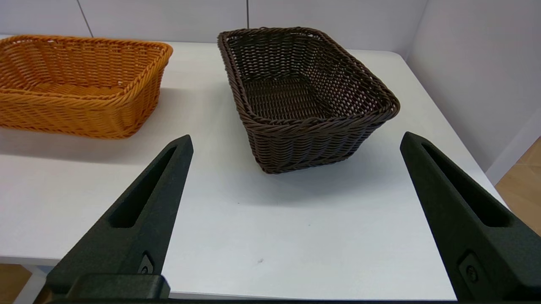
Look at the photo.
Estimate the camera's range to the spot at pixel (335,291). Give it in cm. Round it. 24 centimetres.
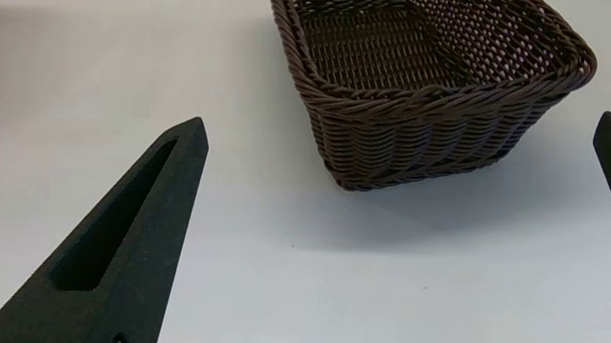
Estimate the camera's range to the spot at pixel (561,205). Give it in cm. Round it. 32 centimetres.
